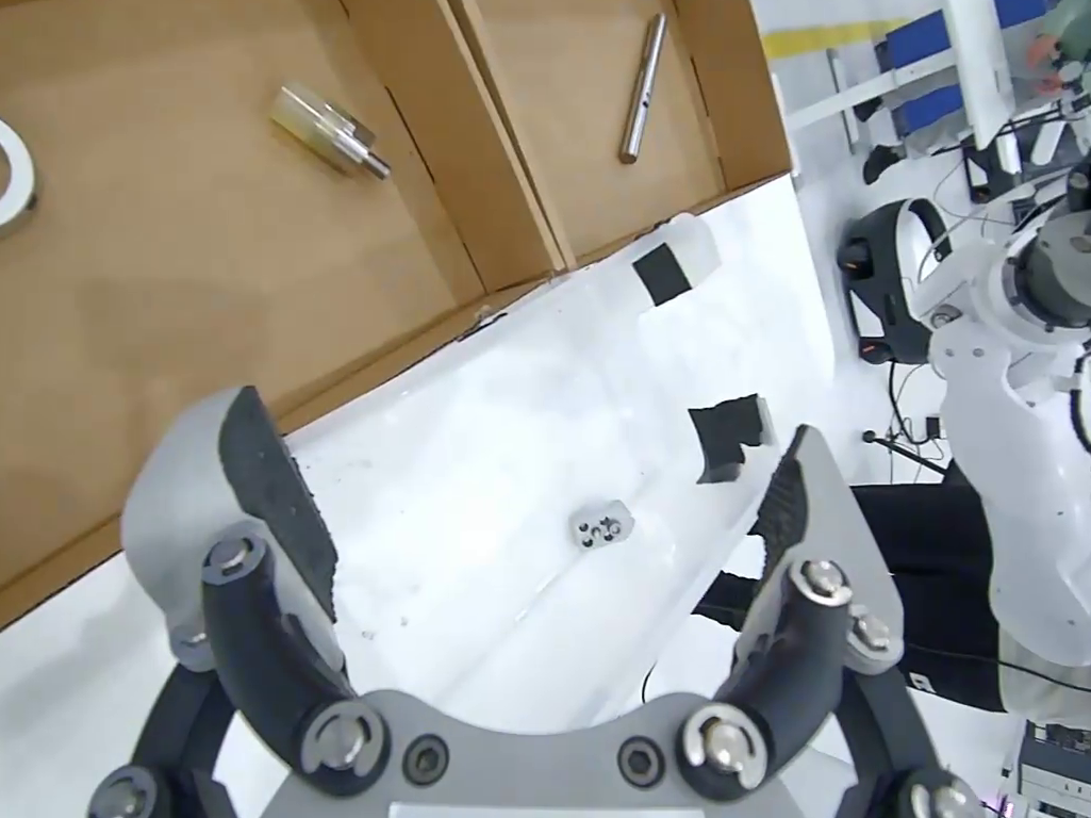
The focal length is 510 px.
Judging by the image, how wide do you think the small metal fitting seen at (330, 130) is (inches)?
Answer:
1.0 in
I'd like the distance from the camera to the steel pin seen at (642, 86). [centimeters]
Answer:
40.6 cm
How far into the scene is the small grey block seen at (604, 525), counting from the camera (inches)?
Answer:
13.8 in
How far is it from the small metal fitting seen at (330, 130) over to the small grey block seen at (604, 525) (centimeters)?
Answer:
28.4 cm
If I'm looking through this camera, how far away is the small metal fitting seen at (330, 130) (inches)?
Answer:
9.7 in
